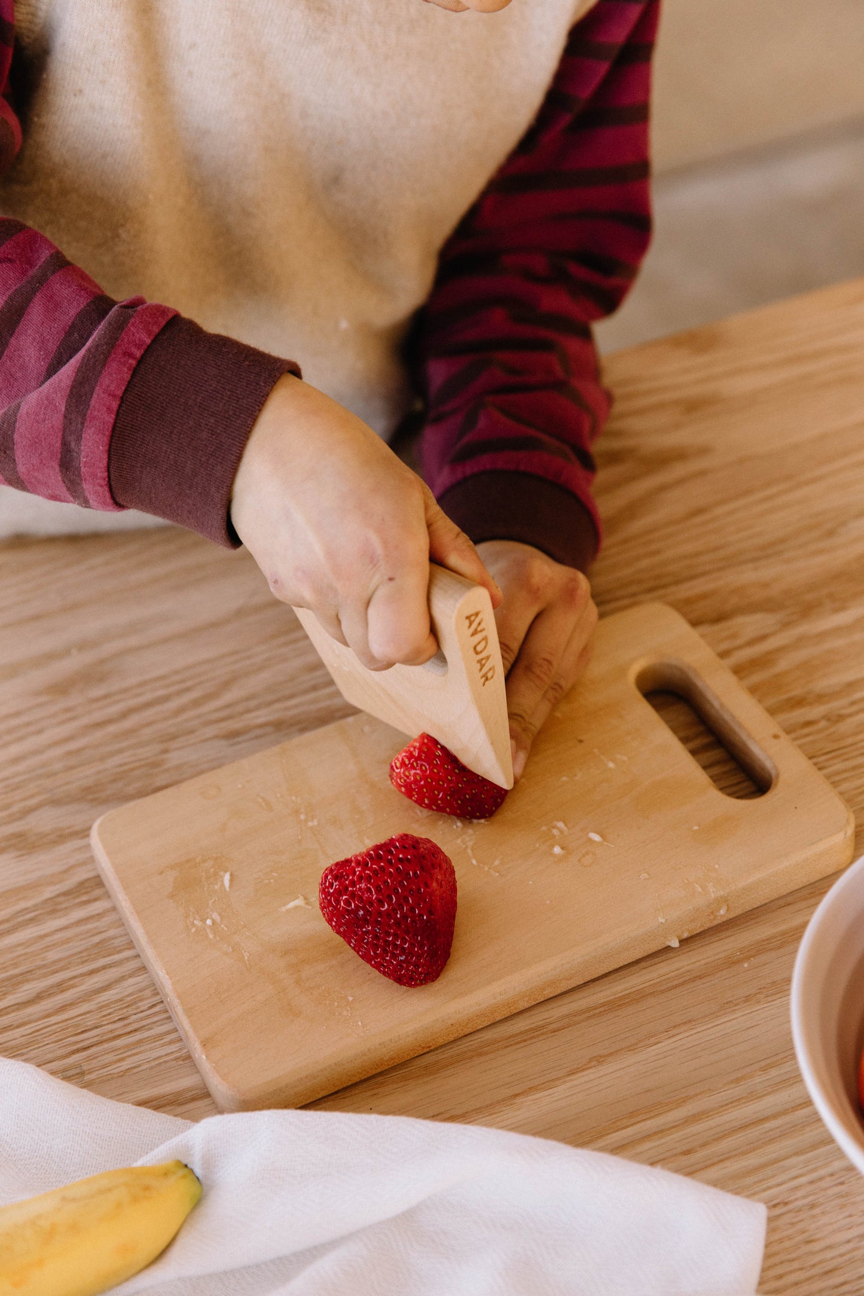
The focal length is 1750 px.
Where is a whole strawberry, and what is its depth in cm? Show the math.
Pixel: (394, 906)
Edge pixels: (364, 850), (433, 980)
Span in pixels = √((433 - 364)² + (980 - 850)²) = 147 px
Physical span ≈ 5.2 cm
Depth = focal length × physical span / span in pixels = 1750 × 5.2 / 147 = 61.9 cm
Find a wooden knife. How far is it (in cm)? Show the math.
Pixel: (439, 682)
Edge pixels: (294, 610), (509, 736)
Span in pixels = √((509 - 294)² + (736 - 610)²) = 249 px
Physical span ≈ 9.3 cm
Depth = focal length × physical span / span in pixels = 1750 × 9.3 / 249 = 65.4 cm
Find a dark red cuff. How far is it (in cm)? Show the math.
Pixel: (188, 427)
Edge pixels: (162, 514), (216, 333)
Span in pixels = √((216 - 162)² + (514 - 333)²) = 189 px
Physical span ≈ 6.8 cm
Depth = focal length × physical span / span in pixels = 1750 × 6.8 / 189 = 63.0 cm
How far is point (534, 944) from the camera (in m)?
0.634
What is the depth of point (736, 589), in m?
0.787
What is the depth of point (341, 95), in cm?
77.3
